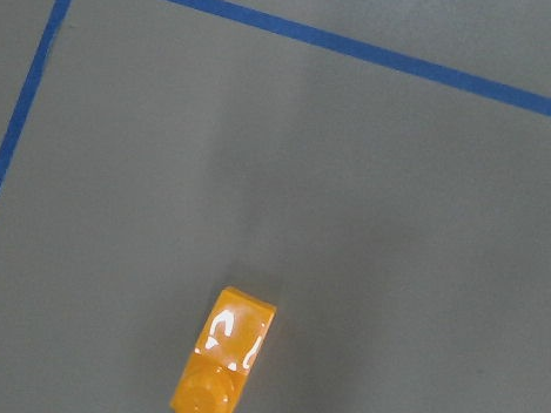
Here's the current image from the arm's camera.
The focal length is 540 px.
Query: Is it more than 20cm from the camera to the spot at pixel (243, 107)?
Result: yes
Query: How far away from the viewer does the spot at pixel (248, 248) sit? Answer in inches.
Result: roughly 12.5in
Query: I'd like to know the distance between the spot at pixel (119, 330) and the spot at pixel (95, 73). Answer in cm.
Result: roughly 15.6cm
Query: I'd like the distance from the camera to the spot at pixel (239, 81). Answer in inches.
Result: roughly 12.7in
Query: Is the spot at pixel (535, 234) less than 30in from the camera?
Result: yes
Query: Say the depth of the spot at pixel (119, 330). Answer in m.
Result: roughly 0.324m
